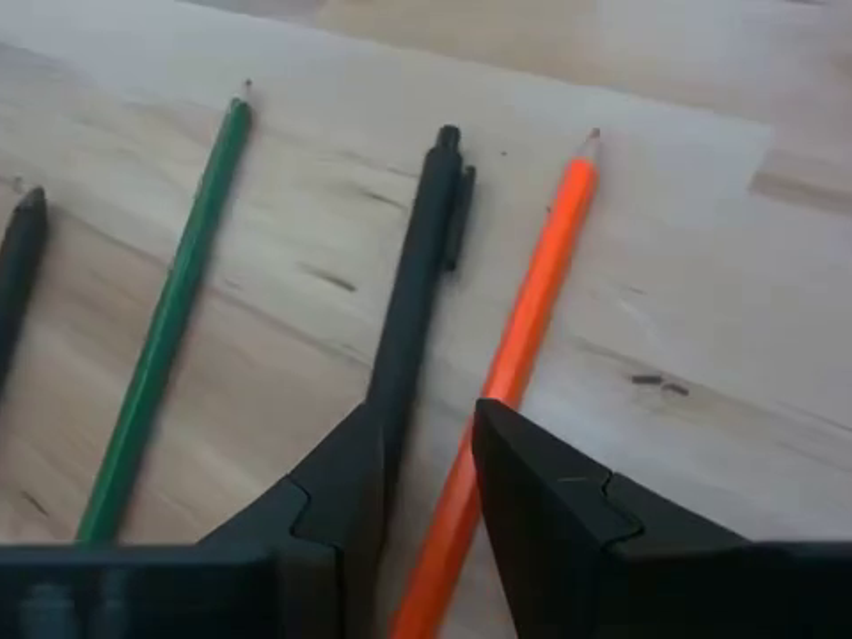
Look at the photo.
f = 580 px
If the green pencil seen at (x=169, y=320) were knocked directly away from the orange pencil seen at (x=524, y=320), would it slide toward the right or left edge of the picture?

left

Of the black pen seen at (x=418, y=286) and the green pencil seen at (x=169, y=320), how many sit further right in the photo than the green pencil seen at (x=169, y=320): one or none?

one

